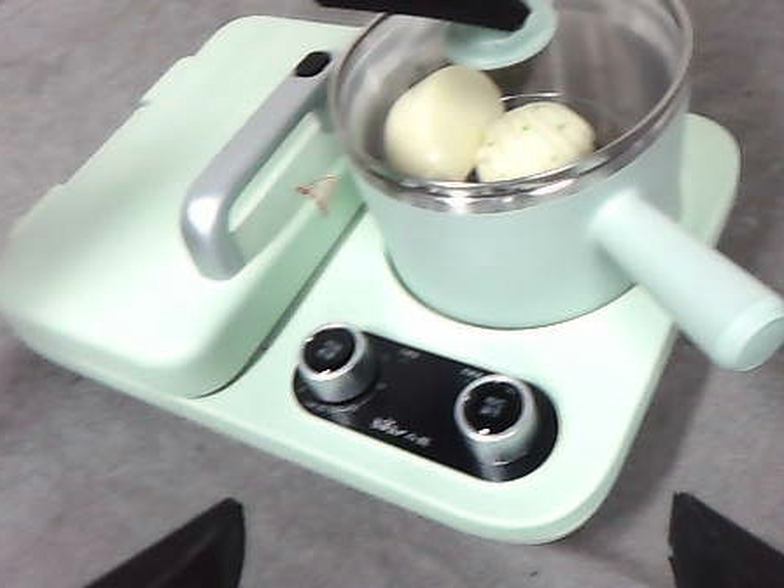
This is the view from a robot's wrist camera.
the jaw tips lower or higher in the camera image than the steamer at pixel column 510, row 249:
Lower.
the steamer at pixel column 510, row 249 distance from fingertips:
21 centimeters.
